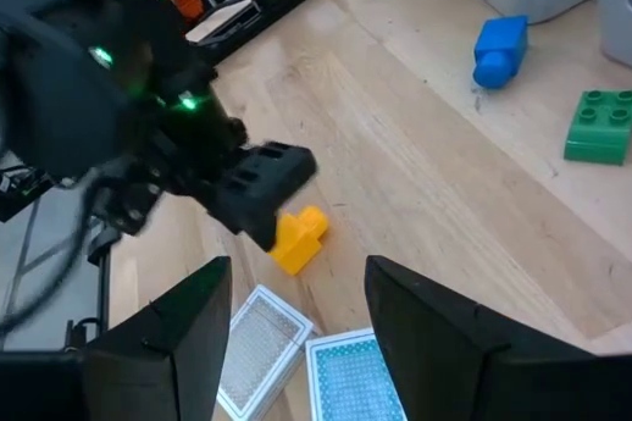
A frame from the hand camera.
### Would choosing the yellow block @ x=299, y=231 be an error if the request was for whichever of the yellow block @ x=299, y=231 and the green block @ x=608, y=109 is further left in the image?
no

### If a divider were set up midway between the yellow block @ x=299, y=231 and the green block @ x=608, y=109, which compartment would the green block @ x=608, y=109 end up in, from the camera's view: right or left?
right

